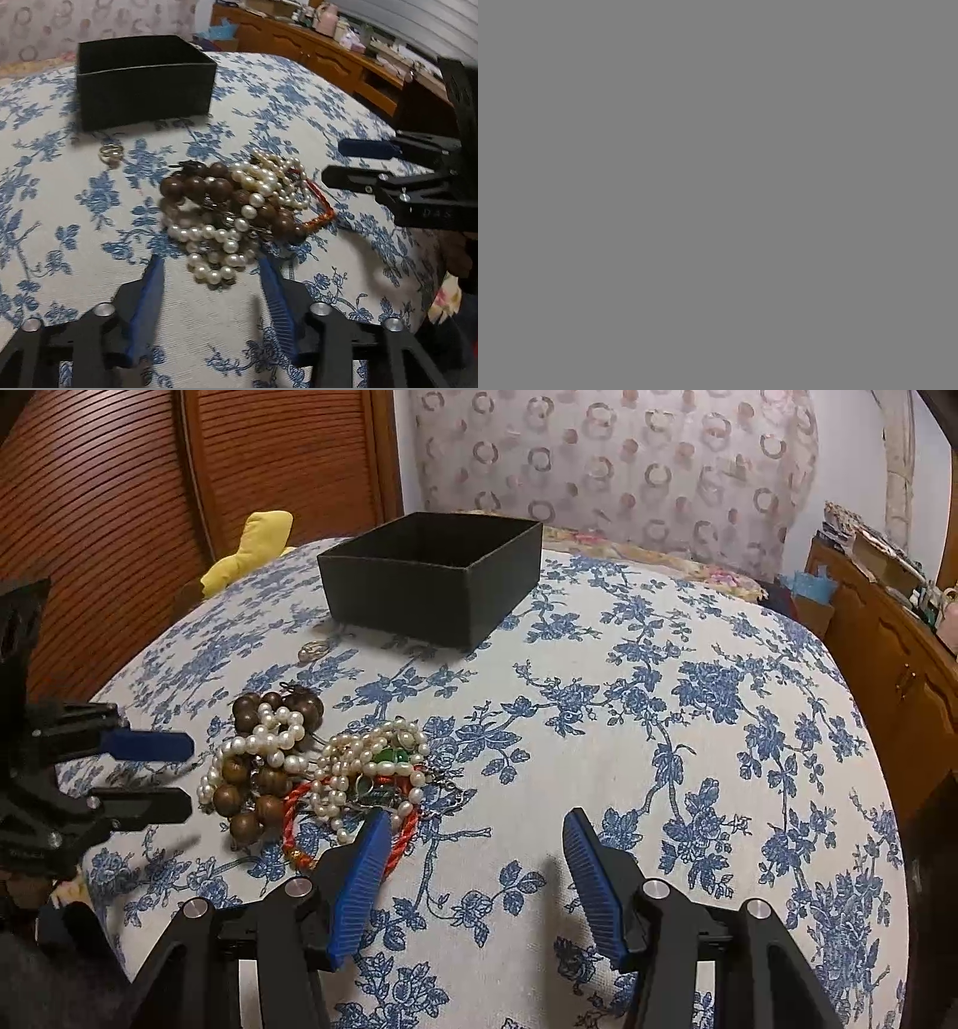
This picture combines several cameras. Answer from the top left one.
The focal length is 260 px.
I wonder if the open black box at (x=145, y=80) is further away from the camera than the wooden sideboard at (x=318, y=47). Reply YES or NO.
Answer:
NO
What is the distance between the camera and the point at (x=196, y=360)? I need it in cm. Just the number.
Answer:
10.3
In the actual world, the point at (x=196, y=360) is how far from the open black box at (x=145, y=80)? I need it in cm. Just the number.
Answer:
20.6
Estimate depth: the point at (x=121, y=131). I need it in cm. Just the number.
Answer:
20.7
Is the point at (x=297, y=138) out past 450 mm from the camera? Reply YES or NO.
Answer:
NO
